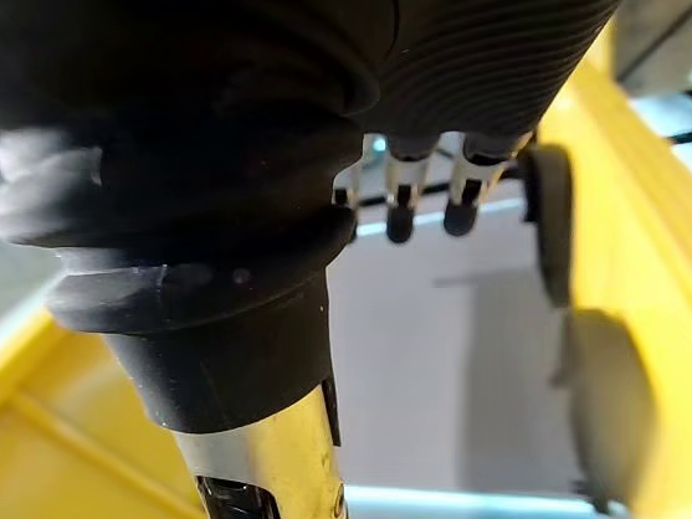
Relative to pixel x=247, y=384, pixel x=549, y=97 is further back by 2.9 centimetres.
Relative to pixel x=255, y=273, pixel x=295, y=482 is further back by 2.7 centimetres.
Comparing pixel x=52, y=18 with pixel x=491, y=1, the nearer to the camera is pixel x=52, y=18.
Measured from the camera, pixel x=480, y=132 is 12.0 centimetres away.
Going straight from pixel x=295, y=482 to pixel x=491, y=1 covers 11.2 centimetres.
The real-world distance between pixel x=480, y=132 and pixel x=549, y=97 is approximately 2.1 centimetres.
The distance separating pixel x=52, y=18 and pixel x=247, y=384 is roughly 6.2 centimetres.
